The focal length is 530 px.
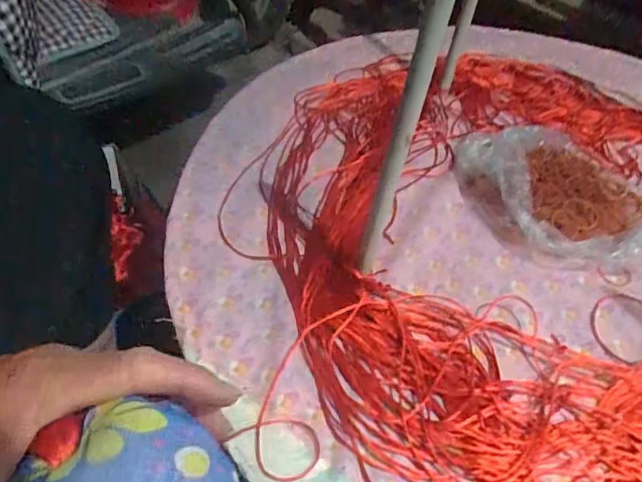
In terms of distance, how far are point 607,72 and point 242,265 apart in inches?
23.13

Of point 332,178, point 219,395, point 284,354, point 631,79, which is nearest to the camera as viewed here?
point 219,395

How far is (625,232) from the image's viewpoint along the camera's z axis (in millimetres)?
520

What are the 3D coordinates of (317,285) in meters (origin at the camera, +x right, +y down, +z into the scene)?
(-0.003, 0.040, 0.472)

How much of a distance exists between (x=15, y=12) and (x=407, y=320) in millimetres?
610

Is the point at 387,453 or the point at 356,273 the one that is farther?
the point at 356,273

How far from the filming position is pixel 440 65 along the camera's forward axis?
2.078 feet

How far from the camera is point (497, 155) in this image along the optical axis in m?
0.569

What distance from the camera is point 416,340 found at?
1.470ft

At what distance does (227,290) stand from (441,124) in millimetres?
338

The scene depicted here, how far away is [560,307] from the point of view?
19.07 inches

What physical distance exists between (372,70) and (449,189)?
0.754 feet

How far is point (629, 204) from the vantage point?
547mm

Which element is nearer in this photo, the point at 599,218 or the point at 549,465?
the point at 549,465

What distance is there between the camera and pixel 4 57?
0.702 meters

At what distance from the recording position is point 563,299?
48.9 cm

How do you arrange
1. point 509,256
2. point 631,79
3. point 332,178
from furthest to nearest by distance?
point 631,79 → point 332,178 → point 509,256

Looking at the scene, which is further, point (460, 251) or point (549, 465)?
point (460, 251)

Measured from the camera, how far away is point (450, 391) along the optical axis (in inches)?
16.50

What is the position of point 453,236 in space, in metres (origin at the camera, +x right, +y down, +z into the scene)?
(0.137, -0.005, 0.543)

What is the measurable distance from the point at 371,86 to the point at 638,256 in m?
0.374

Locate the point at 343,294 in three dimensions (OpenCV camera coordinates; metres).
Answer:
(0.020, 0.046, 0.461)

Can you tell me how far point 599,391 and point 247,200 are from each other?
373mm
